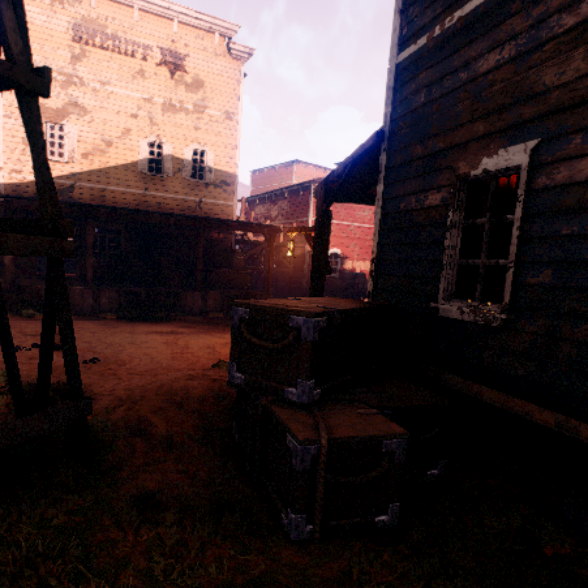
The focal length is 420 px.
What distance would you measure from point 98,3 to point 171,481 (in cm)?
1986

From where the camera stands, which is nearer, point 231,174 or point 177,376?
point 177,376

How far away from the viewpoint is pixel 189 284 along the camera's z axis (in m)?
18.8

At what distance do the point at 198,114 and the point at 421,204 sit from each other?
16.7 m

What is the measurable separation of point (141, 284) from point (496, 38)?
15.0 meters

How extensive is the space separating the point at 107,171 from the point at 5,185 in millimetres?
3926

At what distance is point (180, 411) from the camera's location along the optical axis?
17.2 feet

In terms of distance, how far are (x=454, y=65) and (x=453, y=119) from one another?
0.61 meters

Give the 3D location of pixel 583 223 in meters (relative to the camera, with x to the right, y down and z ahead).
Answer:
(2.30, -0.55, 3.67)

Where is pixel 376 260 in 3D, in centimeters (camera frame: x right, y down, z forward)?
(117, -48, 637)

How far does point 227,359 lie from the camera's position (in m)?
9.08

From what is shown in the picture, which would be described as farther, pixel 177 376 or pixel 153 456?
pixel 177 376

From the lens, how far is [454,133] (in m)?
5.08

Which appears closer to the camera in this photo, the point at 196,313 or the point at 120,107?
the point at 196,313

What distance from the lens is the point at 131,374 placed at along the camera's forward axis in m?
7.28

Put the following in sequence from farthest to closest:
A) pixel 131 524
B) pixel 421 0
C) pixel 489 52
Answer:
pixel 421 0
pixel 489 52
pixel 131 524

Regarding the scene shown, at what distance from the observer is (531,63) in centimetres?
423

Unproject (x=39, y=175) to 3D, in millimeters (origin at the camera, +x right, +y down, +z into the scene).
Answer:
(-2386, -1106, 3739)

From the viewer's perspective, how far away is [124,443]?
4473 millimetres

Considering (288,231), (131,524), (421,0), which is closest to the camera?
(131,524)

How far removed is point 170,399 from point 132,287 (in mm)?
10833

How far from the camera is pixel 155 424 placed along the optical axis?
4.78 meters

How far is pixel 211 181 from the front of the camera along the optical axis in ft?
65.2
